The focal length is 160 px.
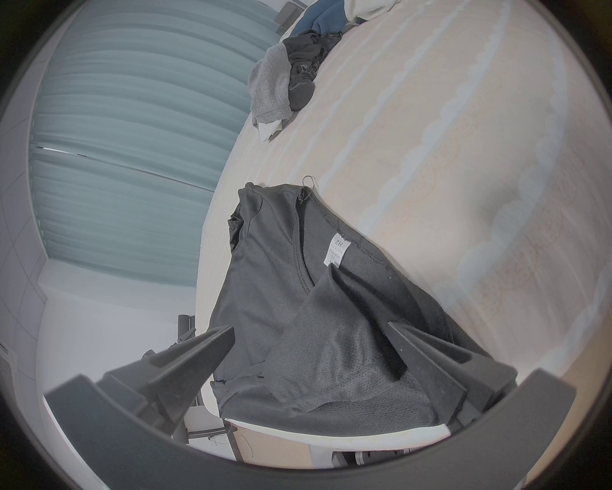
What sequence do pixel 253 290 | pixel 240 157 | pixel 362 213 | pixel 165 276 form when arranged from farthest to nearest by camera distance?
pixel 165 276 > pixel 240 157 > pixel 253 290 > pixel 362 213

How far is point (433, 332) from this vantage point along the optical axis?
0.232 feet

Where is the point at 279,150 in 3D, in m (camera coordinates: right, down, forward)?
(-0.053, -0.188, 0.298)

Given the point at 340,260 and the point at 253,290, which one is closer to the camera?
the point at 340,260

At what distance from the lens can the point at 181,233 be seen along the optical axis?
1.648 meters

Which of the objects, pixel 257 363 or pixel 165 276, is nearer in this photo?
pixel 257 363

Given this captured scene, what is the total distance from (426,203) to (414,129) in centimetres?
6.8

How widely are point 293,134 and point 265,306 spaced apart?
0.289 m

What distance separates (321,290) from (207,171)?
5.433 feet

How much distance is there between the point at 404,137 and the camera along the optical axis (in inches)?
4.27

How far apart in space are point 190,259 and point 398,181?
97.22 inches

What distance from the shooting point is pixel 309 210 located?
0.175m

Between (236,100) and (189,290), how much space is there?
8.405 ft

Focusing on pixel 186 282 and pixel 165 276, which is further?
pixel 186 282

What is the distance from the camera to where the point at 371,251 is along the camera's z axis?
0.115m

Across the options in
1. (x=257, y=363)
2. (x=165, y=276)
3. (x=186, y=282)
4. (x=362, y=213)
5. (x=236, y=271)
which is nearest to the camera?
(x=362, y=213)

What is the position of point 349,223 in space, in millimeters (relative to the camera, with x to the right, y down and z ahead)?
(38, -19, 140)

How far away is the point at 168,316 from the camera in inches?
69.06

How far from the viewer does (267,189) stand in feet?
0.823

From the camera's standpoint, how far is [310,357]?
11.7 centimetres

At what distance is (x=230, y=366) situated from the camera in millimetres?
274

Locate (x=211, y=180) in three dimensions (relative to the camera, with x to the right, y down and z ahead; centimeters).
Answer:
(-89.8, -61.5, 137.9)

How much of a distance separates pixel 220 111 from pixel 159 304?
245.5 cm
